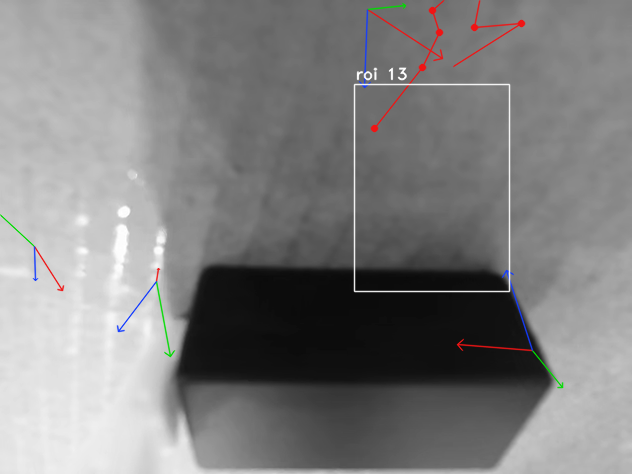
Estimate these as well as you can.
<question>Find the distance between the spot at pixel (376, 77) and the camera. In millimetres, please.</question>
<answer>85 mm.</answer>
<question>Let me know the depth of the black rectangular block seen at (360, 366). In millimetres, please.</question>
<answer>91 mm.</answer>
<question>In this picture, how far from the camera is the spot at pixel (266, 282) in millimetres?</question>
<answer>100 mm.</answer>
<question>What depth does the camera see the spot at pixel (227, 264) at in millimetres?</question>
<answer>103 mm.</answer>
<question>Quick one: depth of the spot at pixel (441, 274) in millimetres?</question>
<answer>104 mm.</answer>
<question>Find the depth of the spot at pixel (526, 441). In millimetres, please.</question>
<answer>136 mm.</answer>
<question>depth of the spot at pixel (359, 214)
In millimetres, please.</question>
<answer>98 mm.</answer>
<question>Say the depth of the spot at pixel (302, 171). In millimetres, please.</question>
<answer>93 mm.</answer>
